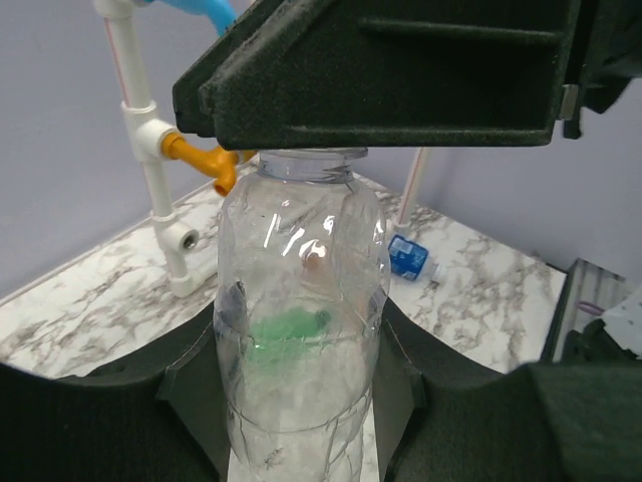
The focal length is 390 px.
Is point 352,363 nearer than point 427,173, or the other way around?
point 352,363

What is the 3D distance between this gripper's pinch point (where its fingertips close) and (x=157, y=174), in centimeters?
37.3

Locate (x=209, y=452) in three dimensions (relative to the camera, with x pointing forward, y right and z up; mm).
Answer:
(94, -28, -50)

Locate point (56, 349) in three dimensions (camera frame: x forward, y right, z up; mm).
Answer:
(546, -376, -146)

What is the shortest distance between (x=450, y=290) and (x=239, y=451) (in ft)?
2.15

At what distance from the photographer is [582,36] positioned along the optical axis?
99mm

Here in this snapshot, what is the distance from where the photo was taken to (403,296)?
69.1cm

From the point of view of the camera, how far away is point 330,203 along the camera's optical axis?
94mm

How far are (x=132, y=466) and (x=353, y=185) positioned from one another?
74 mm

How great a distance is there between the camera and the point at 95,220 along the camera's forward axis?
0.68 m

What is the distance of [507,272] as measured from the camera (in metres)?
0.77

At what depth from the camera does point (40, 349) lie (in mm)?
543

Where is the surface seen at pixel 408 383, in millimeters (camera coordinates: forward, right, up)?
(71, 15, -25)

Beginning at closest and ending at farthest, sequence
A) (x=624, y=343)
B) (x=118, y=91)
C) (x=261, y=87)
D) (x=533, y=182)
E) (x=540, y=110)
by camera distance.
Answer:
(x=261, y=87), (x=540, y=110), (x=624, y=343), (x=118, y=91), (x=533, y=182)

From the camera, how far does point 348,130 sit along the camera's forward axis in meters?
0.08

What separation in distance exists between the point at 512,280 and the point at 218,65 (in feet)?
2.52

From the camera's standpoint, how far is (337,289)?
0.09 metres

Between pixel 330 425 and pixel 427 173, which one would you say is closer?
pixel 330 425

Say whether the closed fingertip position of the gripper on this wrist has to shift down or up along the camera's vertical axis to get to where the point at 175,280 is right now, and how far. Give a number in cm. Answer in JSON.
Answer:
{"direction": "down", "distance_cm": 3.4}

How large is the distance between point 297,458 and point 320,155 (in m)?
0.08

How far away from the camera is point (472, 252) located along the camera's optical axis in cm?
79.8

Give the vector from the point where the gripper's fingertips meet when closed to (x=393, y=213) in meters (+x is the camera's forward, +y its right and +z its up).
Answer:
(0.707, 0.157, 0.089)

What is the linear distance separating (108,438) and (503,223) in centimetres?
91.3

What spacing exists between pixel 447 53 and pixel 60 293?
0.70 meters

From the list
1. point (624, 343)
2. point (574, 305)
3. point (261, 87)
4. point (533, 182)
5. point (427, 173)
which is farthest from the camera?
point (427, 173)

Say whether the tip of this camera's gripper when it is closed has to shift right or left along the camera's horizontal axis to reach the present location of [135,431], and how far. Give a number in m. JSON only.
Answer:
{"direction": "left", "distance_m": 0.022}

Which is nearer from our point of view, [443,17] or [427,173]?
[443,17]
